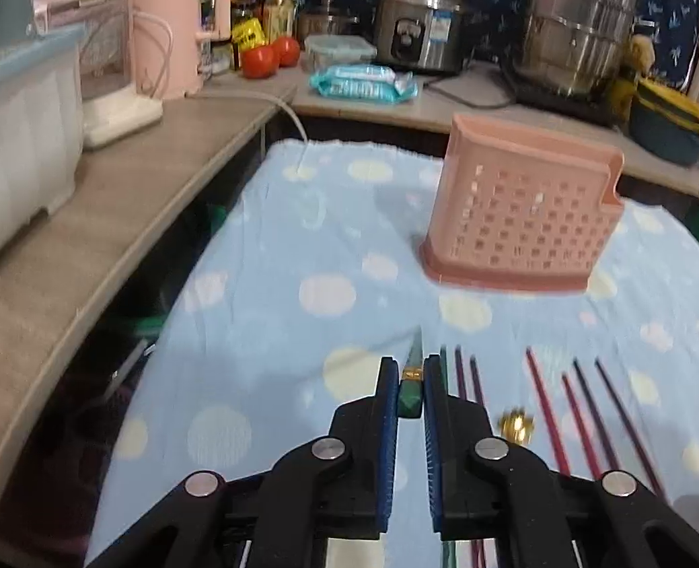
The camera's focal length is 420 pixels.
Operator: What depth would a depth sensor at the camera report for the green chopstick @ (411, 393)?
Robot: 4.6 in
Operator: What depth would a depth sensor at the camera report for the pink perforated basket @ (524, 215)?
Robot: 13.1 in
Operator: What depth would a depth sensor at the camera report for the wooden counter @ (73, 228)?
Robot: 13.4 in
Operator: What depth would a depth sensor at the camera report for the rice cooker @ (420, 23)?
Robot: 31.3 in
